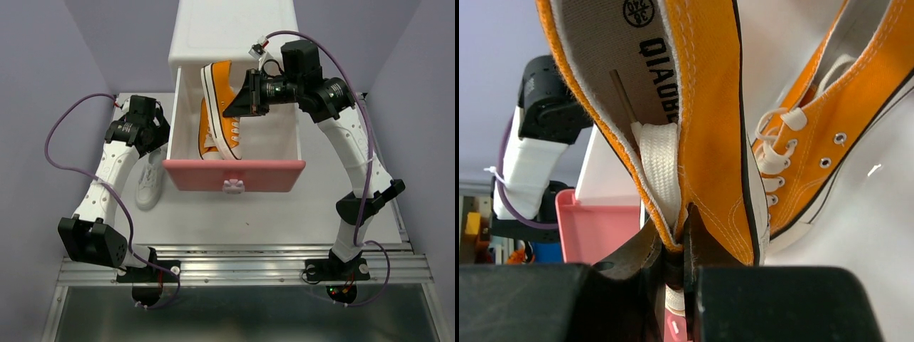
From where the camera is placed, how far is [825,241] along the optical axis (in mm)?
228

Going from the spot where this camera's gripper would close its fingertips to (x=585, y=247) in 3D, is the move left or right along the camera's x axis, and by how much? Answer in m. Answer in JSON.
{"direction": "left", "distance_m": 0.096}

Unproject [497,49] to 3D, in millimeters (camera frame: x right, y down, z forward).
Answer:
(-389, -251, 566)

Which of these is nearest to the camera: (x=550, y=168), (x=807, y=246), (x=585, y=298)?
(x=585, y=298)

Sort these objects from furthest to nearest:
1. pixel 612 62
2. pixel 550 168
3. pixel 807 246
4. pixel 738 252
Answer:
pixel 550 168, pixel 807 246, pixel 738 252, pixel 612 62

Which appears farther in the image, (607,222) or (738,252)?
(607,222)

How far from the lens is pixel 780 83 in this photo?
248mm

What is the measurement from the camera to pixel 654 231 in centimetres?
10.2

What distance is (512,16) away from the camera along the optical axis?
0.525 metres

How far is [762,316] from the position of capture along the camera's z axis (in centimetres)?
3.0

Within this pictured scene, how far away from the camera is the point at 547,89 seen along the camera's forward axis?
26.5 cm

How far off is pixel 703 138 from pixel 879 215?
0.525 ft

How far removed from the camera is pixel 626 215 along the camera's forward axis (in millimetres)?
309

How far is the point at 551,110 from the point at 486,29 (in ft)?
1.392

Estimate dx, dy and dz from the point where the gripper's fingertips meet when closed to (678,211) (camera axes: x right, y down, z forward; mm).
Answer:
(2, -5, -49)

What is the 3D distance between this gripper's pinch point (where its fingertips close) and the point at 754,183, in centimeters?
4.4

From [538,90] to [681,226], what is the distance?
0.235 meters

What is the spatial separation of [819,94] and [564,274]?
0.182 meters

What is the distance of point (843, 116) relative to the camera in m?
0.178

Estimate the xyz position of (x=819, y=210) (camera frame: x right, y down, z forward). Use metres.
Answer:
(0.105, 0.030, 0.224)

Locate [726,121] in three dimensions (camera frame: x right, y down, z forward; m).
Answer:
(0.016, -0.022, 0.118)

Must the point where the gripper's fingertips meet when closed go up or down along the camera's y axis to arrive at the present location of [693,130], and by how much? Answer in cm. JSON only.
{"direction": "up", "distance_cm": 3.5}

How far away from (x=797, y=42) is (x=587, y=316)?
0.244m

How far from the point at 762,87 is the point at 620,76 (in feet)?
0.602

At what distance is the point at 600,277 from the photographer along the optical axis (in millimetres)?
37

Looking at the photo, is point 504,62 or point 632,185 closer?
point 632,185

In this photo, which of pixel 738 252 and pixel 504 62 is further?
pixel 504 62
